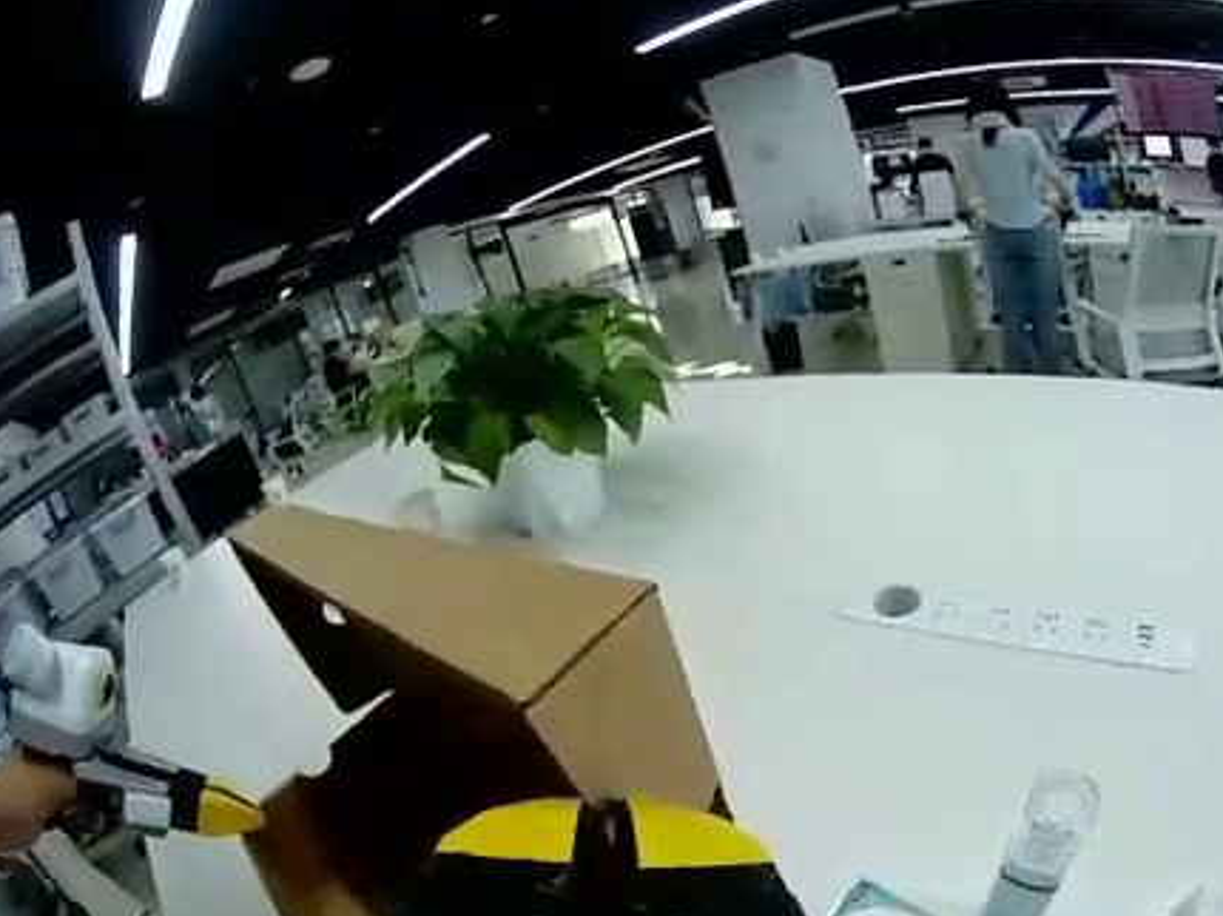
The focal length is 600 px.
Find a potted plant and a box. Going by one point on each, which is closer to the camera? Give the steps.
Potted plant: at (516, 385), depth ≈ 65.3 cm
Box: at (530, 675), depth ≈ 9.8 cm
Compare the depths: 9.8 < 65.3
Answer: box
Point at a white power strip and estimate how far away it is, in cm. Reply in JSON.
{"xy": [897, 610], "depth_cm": 43.6}
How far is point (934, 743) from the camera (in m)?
0.316
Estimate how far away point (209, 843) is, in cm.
40.1
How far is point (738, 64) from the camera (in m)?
4.270
